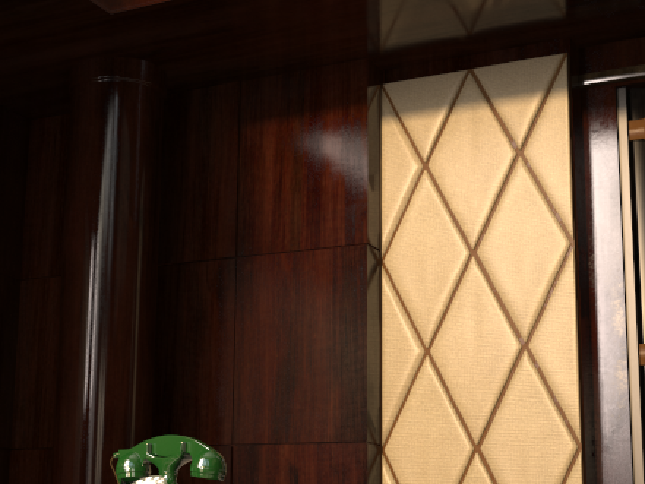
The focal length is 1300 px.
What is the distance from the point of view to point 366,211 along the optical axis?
406cm

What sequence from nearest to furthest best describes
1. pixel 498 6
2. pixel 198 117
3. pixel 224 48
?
1. pixel 498 6
2. pixel 224 48
3. pixel 198 117

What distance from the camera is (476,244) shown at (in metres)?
3.99

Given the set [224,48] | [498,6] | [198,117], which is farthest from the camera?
[198,117]

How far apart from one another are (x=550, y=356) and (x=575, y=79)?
2.83ft

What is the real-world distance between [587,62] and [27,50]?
5.75ft

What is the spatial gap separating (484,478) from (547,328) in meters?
0.47

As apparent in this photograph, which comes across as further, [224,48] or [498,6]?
[224,48]

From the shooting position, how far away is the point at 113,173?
4070mm

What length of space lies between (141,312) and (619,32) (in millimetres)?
1674

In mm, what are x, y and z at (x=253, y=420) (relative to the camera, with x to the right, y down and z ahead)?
(-216, 559, 4058)

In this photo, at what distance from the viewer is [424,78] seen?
4179 millimetres

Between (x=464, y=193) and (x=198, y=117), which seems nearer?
(x=464, y=193)

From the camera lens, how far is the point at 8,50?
4.10 m

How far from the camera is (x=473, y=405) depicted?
12.7 feet

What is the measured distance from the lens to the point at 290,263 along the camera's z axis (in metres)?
4.13

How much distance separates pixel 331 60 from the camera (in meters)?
4.21

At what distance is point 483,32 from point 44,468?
204 cm

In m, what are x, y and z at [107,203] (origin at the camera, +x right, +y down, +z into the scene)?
(-0.68, -0.12, 4.04)

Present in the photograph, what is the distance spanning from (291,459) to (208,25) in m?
1.35

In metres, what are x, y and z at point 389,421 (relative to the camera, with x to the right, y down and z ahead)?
(0.20, 0.55, 3.97)

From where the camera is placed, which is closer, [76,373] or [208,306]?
[76,373]

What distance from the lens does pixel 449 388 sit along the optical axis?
391 cm
